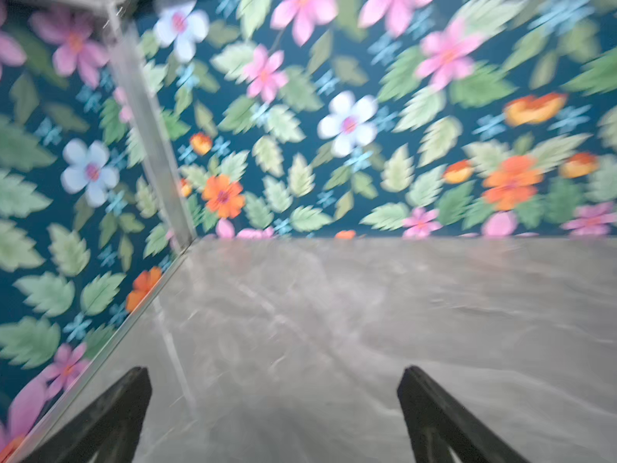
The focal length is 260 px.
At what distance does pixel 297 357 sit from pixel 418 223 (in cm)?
33.0

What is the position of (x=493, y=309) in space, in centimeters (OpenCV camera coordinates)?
(21.6, 8.7, 33.6)

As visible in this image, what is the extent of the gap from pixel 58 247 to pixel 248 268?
10.30 inches

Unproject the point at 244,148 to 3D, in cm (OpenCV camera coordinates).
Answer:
(-12.0, -14.1, 46.2)

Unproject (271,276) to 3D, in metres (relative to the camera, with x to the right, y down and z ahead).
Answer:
(-0.062, 0.068, 0.406)

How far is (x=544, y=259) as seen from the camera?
408 mm

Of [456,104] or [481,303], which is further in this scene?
[456,104]

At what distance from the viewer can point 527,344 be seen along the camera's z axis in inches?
11.66

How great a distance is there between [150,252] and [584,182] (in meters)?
0.725

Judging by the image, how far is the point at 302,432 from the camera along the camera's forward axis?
0.226 meters

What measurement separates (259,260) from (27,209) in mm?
312

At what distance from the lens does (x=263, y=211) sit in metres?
0.515

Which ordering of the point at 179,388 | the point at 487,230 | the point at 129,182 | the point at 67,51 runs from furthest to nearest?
the point at 487,230
the point at 129,182
the point at 67,51
the point at 179,388

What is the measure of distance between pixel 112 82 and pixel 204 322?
39.0 centimetres

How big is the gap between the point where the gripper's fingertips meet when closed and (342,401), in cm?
18.9

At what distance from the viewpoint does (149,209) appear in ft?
1.532

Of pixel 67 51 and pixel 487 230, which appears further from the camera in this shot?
pixel 487 230

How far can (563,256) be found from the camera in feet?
1.363

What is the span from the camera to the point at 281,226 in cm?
52.6

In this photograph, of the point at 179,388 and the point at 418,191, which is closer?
the point at 179,388

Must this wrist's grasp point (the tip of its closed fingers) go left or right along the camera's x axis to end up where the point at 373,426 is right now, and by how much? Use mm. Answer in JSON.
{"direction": "right", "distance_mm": 68}

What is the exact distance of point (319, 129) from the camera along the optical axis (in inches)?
17.35

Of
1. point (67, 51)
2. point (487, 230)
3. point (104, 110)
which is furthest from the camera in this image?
point (487, 230)

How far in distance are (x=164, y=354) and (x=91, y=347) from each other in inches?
6.15

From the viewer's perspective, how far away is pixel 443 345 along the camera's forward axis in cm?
29.6

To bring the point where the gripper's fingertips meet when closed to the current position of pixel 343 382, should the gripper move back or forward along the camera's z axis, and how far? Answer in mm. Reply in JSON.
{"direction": "forward", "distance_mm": 171}

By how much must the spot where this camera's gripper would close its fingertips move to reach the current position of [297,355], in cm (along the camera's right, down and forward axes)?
(-0.1, 7.9, 19.7)
